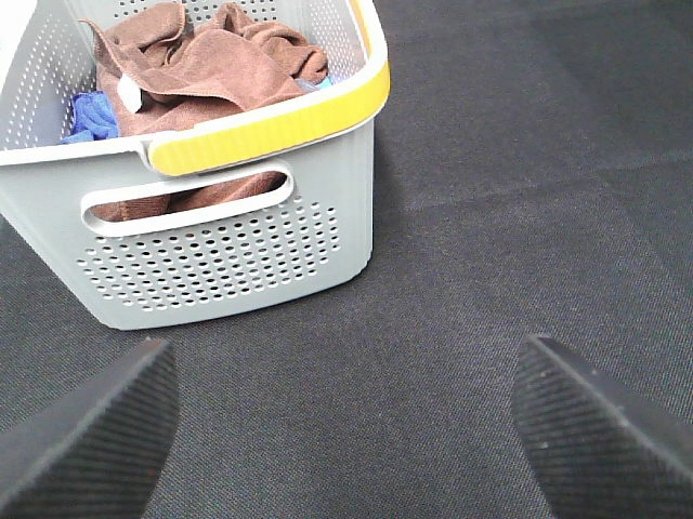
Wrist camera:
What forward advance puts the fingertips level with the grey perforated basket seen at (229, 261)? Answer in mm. Approx. 239 mm
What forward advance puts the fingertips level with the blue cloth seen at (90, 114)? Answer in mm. Approx. 388 mm
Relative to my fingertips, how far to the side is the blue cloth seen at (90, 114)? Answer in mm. 220 mm left
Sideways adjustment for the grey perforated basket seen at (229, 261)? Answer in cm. 7.6 cm left
